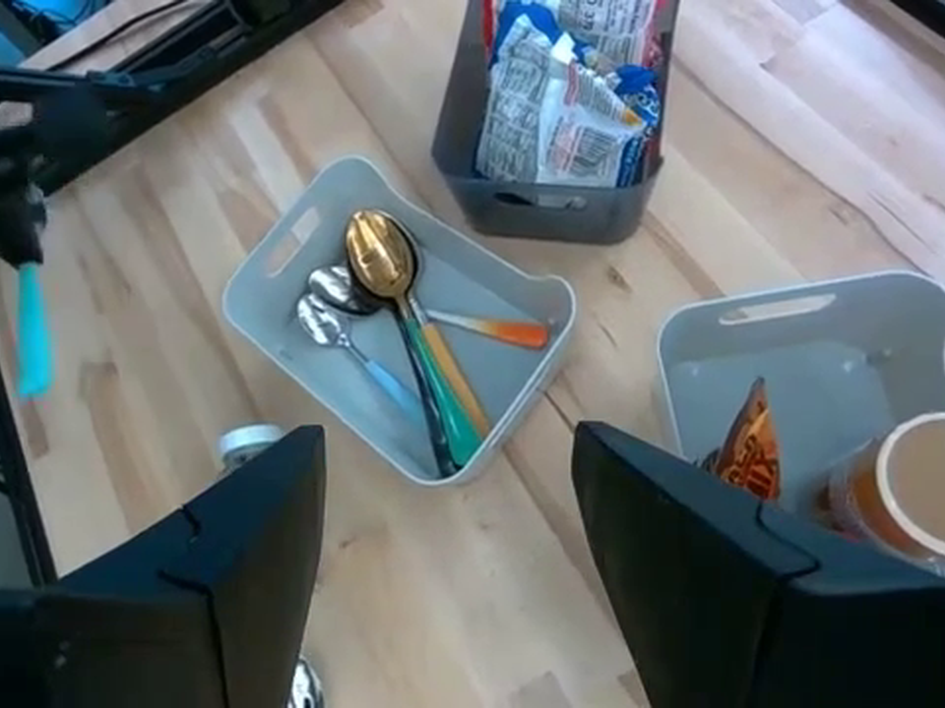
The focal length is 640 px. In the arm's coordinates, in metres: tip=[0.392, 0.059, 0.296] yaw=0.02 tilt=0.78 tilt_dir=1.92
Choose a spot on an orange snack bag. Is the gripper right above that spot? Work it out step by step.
Orange snack bag: at (753, 472)
Going straight down, the gripper lands at: (577, 558)
Offset right in the image ≈ 0.093 m
Offset up in the image ≈ 0.036 m
Image right, in the arm's axes = (cos(yaw), sin(yaw)) = (cos(0.02), sin(0.02)) = (1.000, 0.020)
Image up, in the arm's axes = (-sin(yaw), cos(yaw)) = (-0.020, 1.000)
Move = offset right * image right + offset up * image up = 0.093 * (1.000, 0.020) + 0.036 * (-0.020, 1.000) = (0.092, 0.038) m
New position = tip + move = (0.392, 0.059) + (0.092, 0.038) = (0.484, 0.097) m
Length of the move = sqrt(0.092^2 + 0.038^2) = 0.100 m
Lined up (within 0.02 m)? 0.100 >= 0.02, so no
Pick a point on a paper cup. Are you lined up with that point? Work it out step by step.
Paper cup: at (932, 494)
Going straight down, the gripper lands at: (577, 558)
Offset right in the image ≈ 0.145 m
Offset up in the image ≈ 0.016 m
Image right, in the arm's axes = (cos(yaw), sin(yaw)) = (cos(0.02), sin(0.02)) = (1.000, 0.020)
Image up, in the arm's axes = (-sin(yaw), cos(yaw)) = (-0.020, 1.000)
Move = offset right * image right + offset up * image up = 0.145 * (1.000, 0.020) + 0.016 * (-0.020, 1.000) = (0.145, 0.019) m
New position = tip + move = (0.392, 0.059) + (0.145, 0.019) = (0.537, 0.078) m
Length of the move = sqrt(0.145^2 + 0.019^2) = 0.146 m
Lined up (within 0.02 m)? 0.146 >= 0.02, so no
